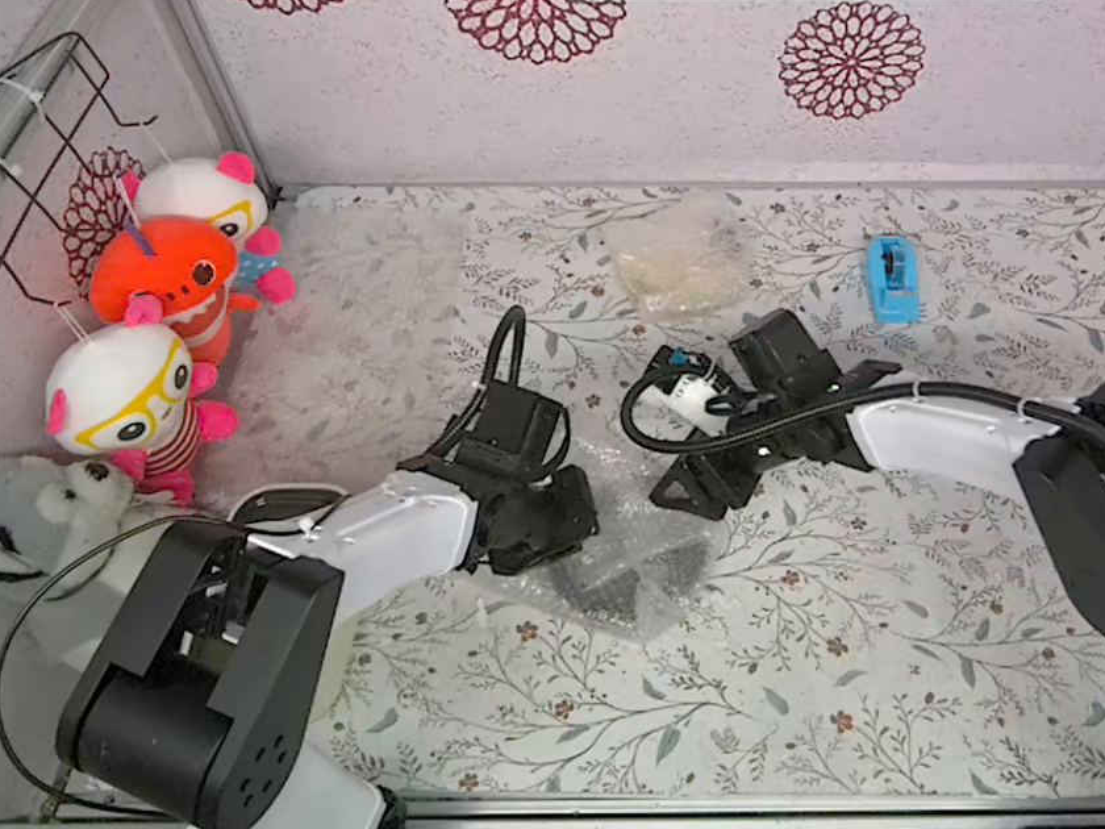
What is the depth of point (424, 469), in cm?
68.8
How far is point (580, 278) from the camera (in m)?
1.155
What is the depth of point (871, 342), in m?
1.096
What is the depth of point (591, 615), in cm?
86.6
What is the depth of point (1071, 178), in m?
1.286
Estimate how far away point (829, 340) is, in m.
1.101
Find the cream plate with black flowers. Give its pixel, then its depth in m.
(676, 254), 1.117 m
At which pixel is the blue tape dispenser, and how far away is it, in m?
(895, 266), 1.107 m
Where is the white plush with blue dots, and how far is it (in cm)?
(224, 192), 95.9 cm
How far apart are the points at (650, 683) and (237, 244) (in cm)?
60.5
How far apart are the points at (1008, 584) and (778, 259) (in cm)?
44.7
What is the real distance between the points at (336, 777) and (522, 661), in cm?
28.4
